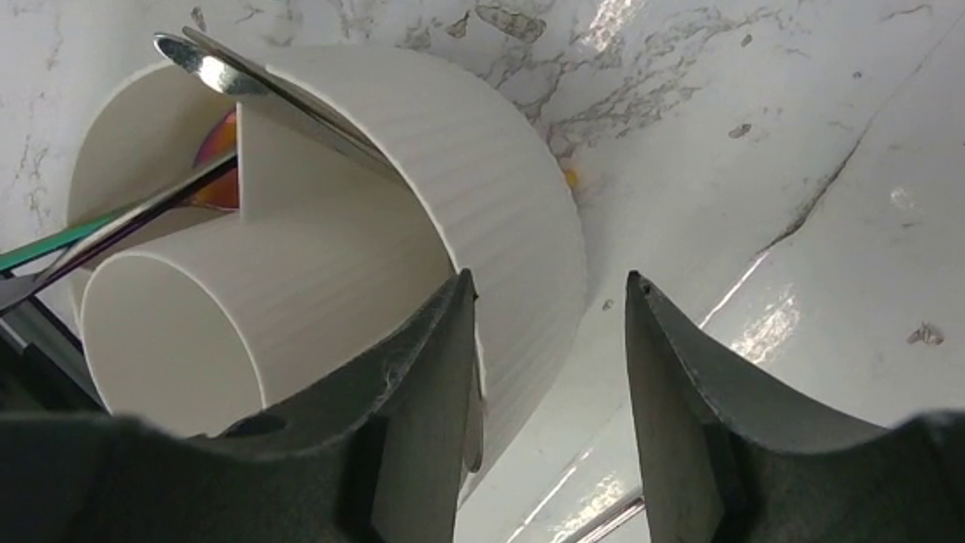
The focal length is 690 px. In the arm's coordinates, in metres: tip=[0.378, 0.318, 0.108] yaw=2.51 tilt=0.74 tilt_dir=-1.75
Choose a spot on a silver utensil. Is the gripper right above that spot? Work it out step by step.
Silver utensil: pixel (32, 284)
Going straight down, the gripper lands at: (651, 204)
Offset right in the picture: about -0.145 m
Offset up in the picture: about -0.010 m
Picture right, in the arm's axes = (cos(yaw), sin(yaw)) = (cos(2.51), sin(2.51)) = (-0.807, 0.590)
Picture up, in the arm's axes = (-sin(yaw), cos(yaw)) = (-0.590, -0.807)
Move = offset right * picture right + offset up * picture up = -0.145 * (-0.807, 0.590) + (-0.010) * (-0.590, -0.807) = (0.123, -0.077) m
Target = tip + move = (0.378, 0.318) + (0.123, -0.077) = (0.501, 0.241) m
Distance to move = sqrt(0.123^2 + (-0.077)^2) = 0.145 m
Lined up (within 0.02 m)? 0.145 >= 0.02, so no
